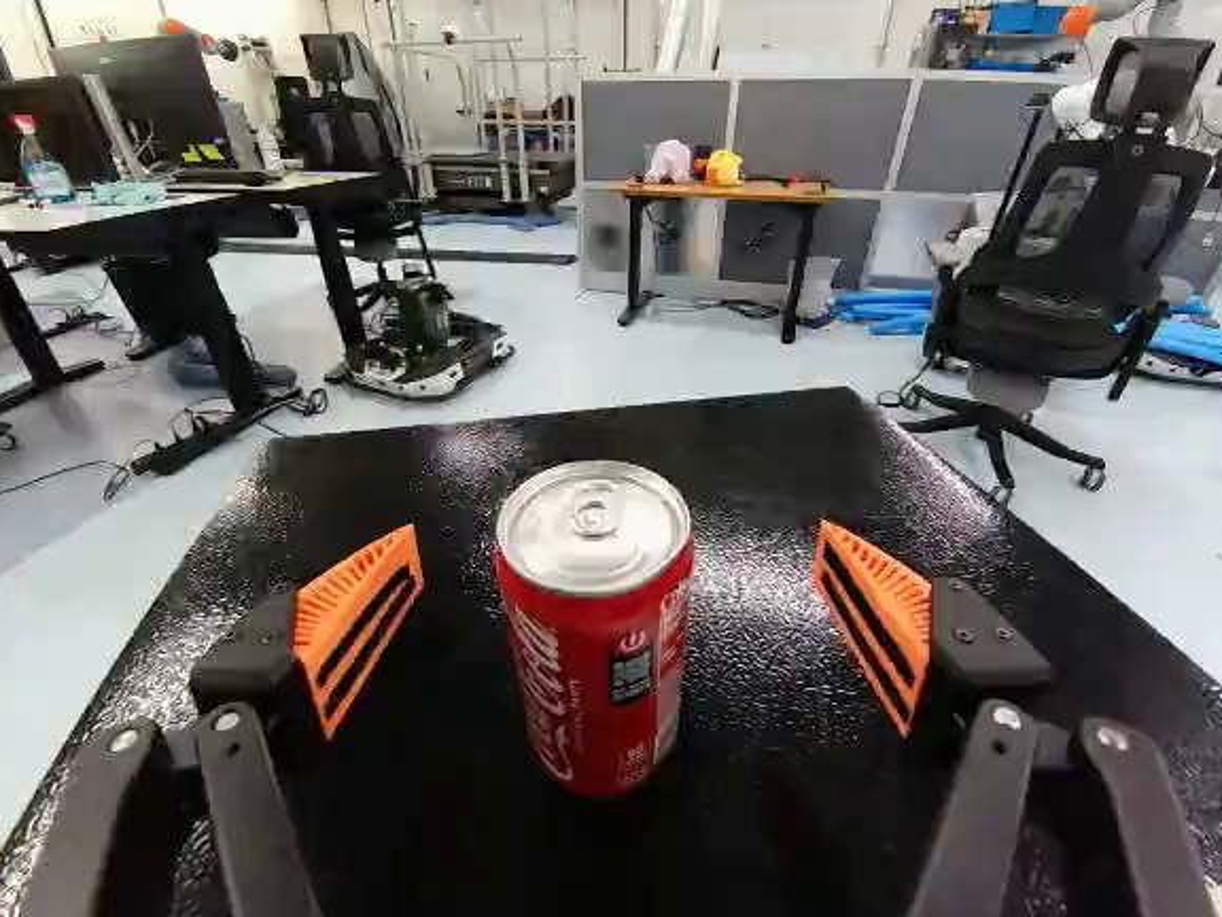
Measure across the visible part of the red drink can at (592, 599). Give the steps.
Real size ≈ 11.4 cm
Edges: (592, 461), (592, 794)
Apparent size = 794 - 461 = 333 px
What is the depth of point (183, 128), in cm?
164.0
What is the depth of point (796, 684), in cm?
21.2
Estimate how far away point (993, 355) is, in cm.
155.2
